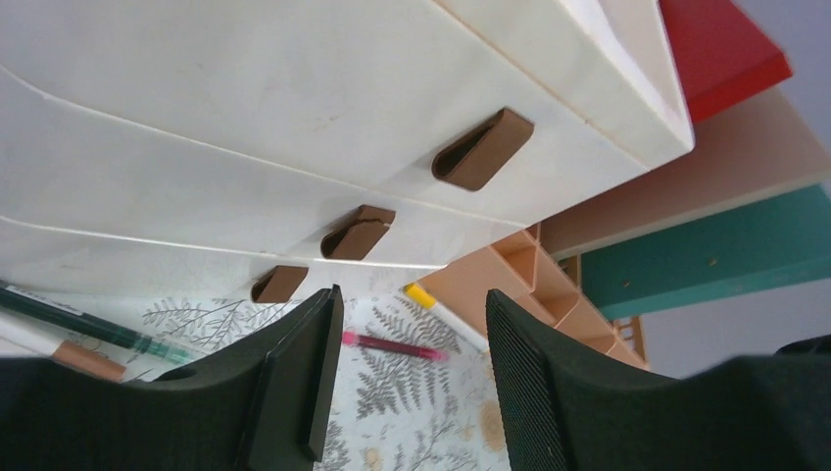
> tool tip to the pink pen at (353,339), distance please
Looks like 18.7 cm.
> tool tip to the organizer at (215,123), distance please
Looks like 8.2 cm.
